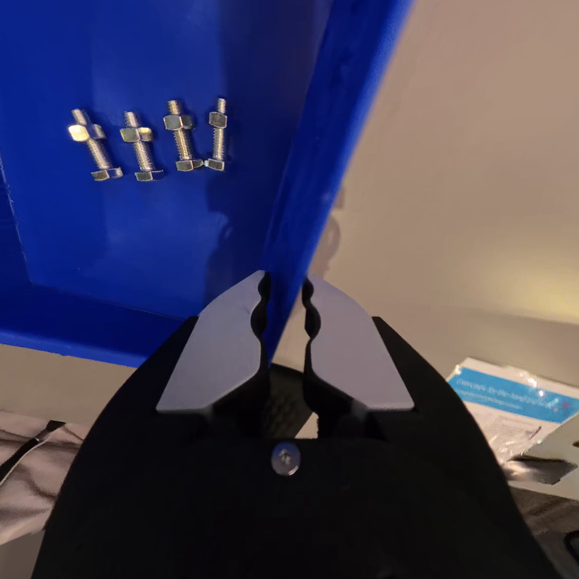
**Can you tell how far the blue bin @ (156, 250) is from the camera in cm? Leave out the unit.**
19.9

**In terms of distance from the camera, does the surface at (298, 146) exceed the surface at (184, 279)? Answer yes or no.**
No

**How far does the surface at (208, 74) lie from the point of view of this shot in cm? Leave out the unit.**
14.2

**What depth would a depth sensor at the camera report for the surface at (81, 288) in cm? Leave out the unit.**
21.6

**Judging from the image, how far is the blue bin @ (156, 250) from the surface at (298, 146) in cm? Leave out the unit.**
13.7

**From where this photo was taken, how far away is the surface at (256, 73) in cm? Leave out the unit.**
14.3

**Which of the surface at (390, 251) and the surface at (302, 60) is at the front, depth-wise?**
surface at (302, 60)

